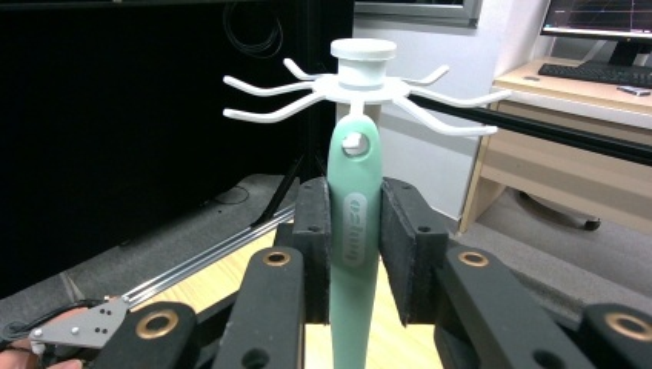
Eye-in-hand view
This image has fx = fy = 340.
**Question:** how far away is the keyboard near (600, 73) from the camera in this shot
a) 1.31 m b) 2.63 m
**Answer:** a) 1.31 m

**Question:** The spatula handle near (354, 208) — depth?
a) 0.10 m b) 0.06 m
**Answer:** a) 0.10 m

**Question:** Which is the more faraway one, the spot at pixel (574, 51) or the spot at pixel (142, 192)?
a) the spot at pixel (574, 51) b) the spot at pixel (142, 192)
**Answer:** a) the spot at pixel (574, 51)

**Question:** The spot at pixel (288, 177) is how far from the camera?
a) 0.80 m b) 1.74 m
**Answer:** b) 1.74 m

